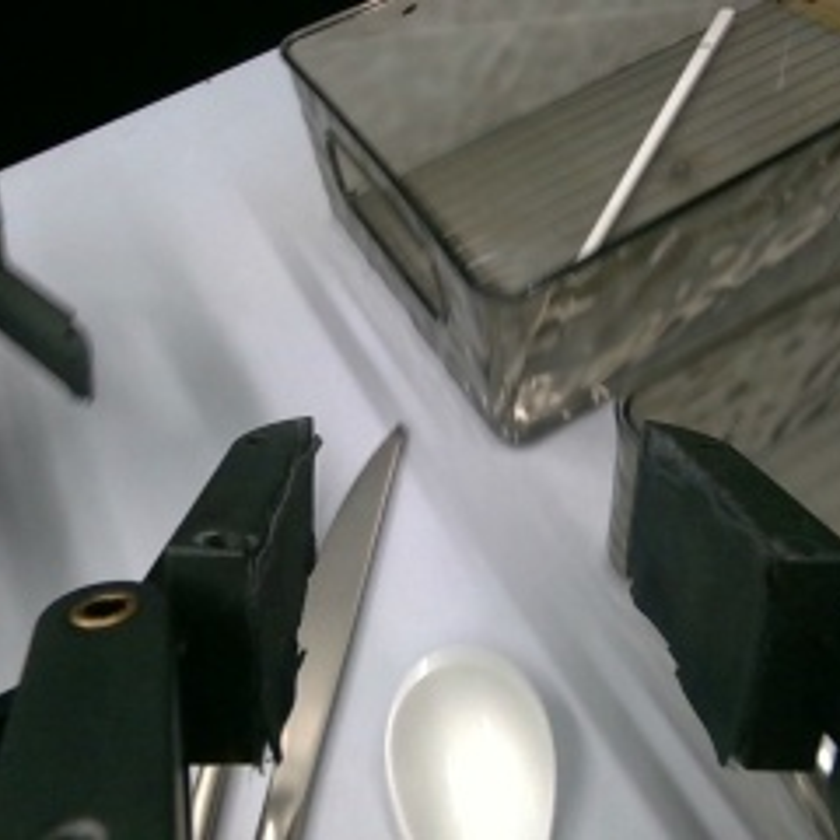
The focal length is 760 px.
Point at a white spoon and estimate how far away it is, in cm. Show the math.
Position in the image: (467, 743)
Endpoints: (386, 743), (551, 743)
Span in pixels = 551 - 386 = 165 px
Real span ≈ 4.2 cm
Depth = focal length * real span / span in pixels = 760 * 4.2 / 165 = 19.3 cm
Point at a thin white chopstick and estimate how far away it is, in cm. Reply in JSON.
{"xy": [691, 78], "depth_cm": 33.6}
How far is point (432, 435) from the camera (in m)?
0.265
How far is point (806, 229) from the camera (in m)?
0.236
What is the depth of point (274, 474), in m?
0.083
